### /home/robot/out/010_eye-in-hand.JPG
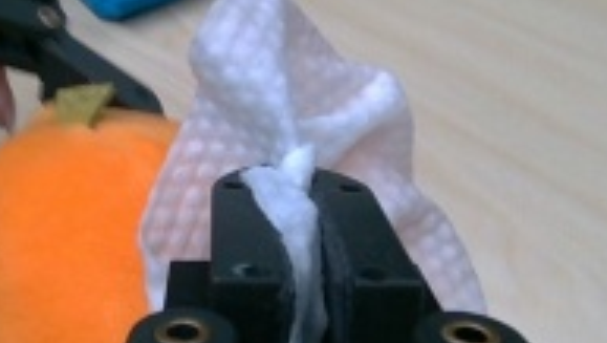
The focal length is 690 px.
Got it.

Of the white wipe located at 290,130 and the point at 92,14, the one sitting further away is the point at 92,14.
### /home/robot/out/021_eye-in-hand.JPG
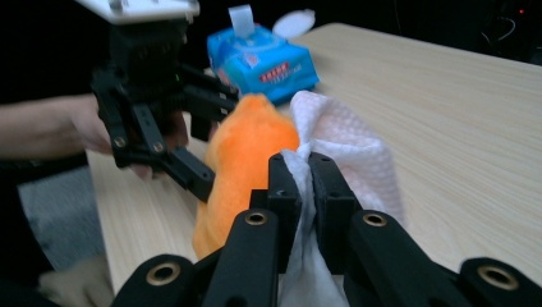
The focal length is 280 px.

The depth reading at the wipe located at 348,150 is 5.4 in.
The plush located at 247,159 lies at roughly 5.1 in from the camera.
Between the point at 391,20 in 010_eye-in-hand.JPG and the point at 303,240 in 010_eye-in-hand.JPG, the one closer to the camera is the point at 303,240 in 010_eye-in-hand.JPG.
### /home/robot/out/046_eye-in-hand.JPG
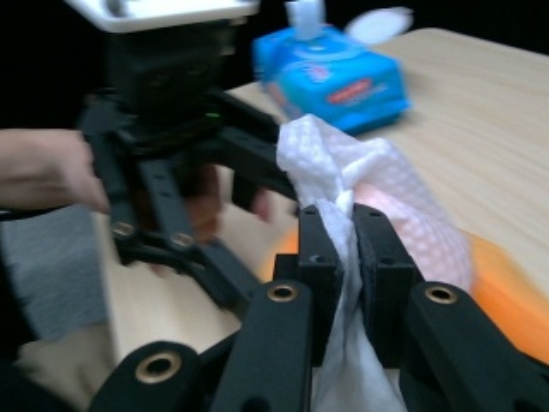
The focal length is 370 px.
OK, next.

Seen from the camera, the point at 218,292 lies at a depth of 5.7 in.
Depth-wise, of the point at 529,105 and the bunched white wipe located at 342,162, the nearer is the bunched white wipe located at 342,162.
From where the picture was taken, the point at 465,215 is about 11.2 in away.
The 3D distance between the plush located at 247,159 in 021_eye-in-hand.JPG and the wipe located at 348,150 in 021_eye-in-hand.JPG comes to 2.0 in.
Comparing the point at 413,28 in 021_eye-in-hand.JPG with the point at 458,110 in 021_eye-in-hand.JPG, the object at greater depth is the point at 413,28 in 021_eye-in-hand.JPG.
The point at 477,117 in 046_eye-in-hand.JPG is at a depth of 15.3 in.
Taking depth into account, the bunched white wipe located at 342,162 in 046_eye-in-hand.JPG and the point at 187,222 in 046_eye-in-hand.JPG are 2.5 in apart.
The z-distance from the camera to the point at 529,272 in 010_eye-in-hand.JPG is 9.8 in.
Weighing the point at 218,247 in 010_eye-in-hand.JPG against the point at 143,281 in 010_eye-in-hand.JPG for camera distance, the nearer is the point at 218,247 in 010_eye-in-hand.JPG.
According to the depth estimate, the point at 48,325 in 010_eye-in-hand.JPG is 4.3 in from the camera.
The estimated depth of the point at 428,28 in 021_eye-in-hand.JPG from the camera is 55.3 in.
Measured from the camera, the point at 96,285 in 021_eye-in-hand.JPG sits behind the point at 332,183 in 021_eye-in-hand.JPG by 9.3 in.
